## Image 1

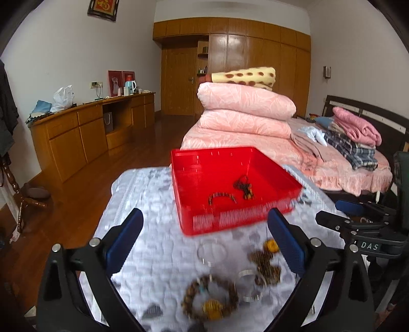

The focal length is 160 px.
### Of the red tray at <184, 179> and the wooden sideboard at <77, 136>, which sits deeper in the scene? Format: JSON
{"answer": "wooden sideboard"}

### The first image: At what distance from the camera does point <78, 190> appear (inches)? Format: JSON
{"answer_in": 39.4}

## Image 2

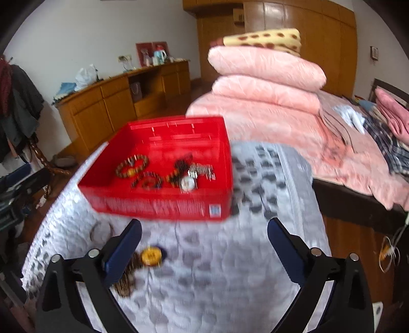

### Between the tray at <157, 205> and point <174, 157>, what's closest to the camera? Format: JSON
{"answer": "tray at <157, 205>"}

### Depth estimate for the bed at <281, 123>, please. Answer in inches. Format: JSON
{"answer_in": 23.8}

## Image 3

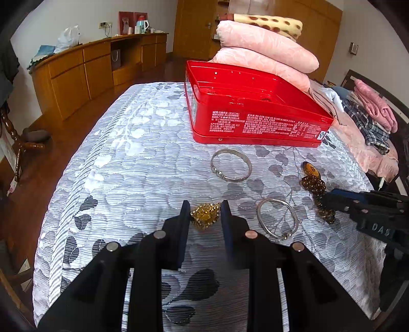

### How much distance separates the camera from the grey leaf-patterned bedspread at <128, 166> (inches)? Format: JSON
{"answer_in": 6.4}

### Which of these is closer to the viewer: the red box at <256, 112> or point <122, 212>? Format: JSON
{"answer": "point <122, 212>"}

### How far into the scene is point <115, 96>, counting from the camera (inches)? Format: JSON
{"answer_in": 50.4}

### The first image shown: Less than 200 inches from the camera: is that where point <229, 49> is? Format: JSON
{"answer": true}

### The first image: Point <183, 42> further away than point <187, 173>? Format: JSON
{"answer": true}

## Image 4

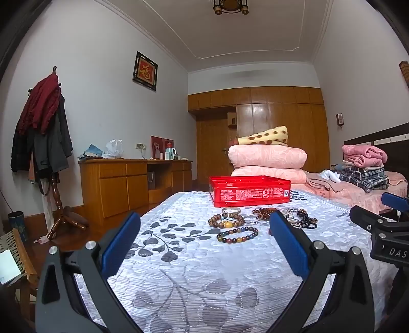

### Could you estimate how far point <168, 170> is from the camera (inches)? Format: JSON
{"answer_in": 101.2}

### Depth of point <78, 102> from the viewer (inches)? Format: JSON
{"answer_in": 51.3}

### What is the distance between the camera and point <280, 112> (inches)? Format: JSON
{"answer_in": 130.8}

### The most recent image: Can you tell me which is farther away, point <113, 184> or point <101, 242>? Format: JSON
{"answer": "point <113, 184>"}

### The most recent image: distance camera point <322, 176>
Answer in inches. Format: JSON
{"answer_in": 42.2}

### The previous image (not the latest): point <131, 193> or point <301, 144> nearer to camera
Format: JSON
{"answer": "point <131, 193>"}

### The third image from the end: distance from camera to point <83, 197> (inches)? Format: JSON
{"answer_in": 10.5}

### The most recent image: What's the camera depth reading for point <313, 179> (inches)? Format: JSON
{"answer_in": 39.8}

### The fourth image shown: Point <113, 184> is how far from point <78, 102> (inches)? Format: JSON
{"answer_in": 44.6}

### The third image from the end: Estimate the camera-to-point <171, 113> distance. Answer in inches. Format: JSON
{"answer_in": 74.0}

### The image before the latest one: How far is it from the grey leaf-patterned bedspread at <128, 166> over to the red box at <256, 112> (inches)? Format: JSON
{"answer_in": 6.4}

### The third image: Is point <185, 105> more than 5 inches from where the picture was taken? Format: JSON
{"answer": true}

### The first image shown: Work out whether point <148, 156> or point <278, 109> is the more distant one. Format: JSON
{"answer": "point <148, 156>"}

